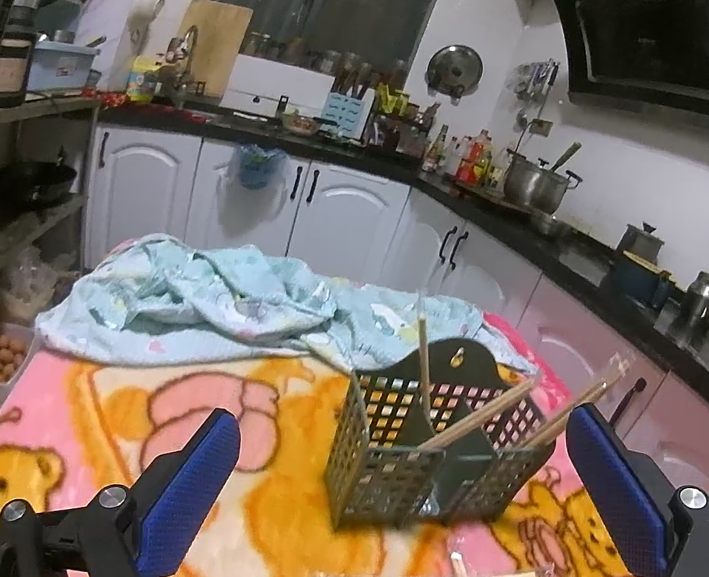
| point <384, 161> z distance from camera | 160.7 cm |
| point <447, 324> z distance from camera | 66.5 cm |
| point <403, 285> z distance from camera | 149.0 cm |
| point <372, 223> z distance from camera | 156.9 cm |
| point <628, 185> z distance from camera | 115.5 cm |
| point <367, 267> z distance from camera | 165.5 cm |
